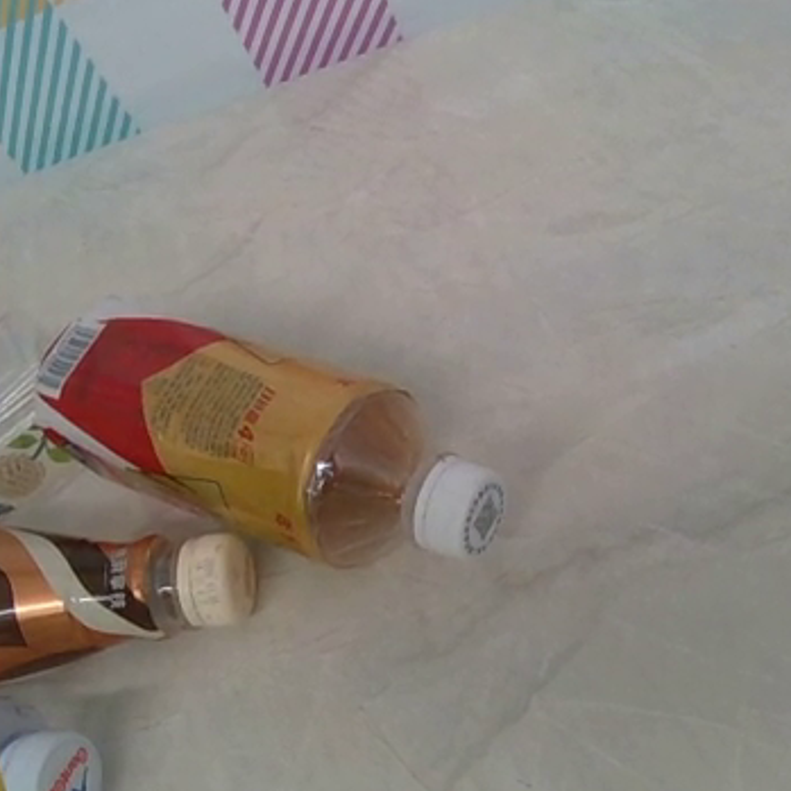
> If someone who confuses left with right were asked to point at the object on the left here, which would they point at, the brown-labelled bottle located at (1, 604) or the white cap located at (458, 502)?
The white cap.
> Between the white cap located at (458, 502) and the brown-labelled bottle located at (1, 604), which would min() with key set to pixel x return, the white cap located at (458, 502) or the brown-labelled bottle located at (1, 604)?
The brown-labelled bottle.
